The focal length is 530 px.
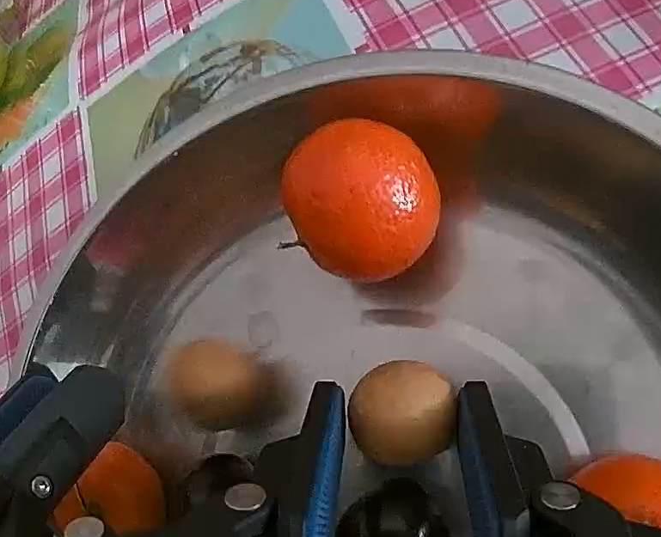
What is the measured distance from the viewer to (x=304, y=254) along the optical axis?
0.154m

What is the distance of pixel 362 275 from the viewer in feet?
0.409

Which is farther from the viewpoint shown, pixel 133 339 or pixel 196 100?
pixel 196 100

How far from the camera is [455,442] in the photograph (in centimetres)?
12.5

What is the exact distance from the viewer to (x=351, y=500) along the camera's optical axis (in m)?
0.132

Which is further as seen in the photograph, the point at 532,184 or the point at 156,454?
the point at 156,454

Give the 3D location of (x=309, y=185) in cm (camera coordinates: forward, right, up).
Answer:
(12.1, -0.5, 1.9)

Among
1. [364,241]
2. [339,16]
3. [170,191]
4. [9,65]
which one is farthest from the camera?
[9,65]

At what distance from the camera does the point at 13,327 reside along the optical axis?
0.201m

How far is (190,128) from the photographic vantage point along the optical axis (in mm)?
142

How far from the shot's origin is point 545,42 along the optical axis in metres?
0.146

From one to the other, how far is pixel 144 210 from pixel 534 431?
0.406 ft

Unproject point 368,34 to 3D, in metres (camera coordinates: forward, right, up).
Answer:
(0.169, 0.011, 0.081)

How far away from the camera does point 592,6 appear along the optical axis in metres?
0.143

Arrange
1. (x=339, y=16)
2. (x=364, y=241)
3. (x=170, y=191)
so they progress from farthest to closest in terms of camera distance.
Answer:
1. (x=339, y=16)
2. (x=170, y=191)
3. (x=364, y=241)

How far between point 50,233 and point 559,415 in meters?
0.203

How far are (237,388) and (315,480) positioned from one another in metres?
0.063

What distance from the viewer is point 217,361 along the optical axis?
0.145 metres

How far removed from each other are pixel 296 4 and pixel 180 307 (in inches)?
4.72

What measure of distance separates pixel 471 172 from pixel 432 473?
7.9 centimetres

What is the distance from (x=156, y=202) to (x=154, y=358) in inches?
1.98

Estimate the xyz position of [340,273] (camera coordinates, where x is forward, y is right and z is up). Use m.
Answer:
(0.127, 0.002, -0.001)
